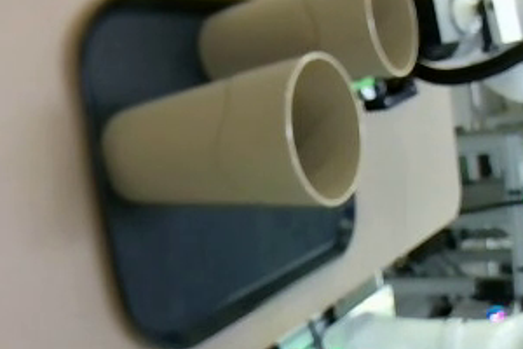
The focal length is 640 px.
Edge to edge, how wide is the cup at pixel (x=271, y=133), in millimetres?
about 72 mm

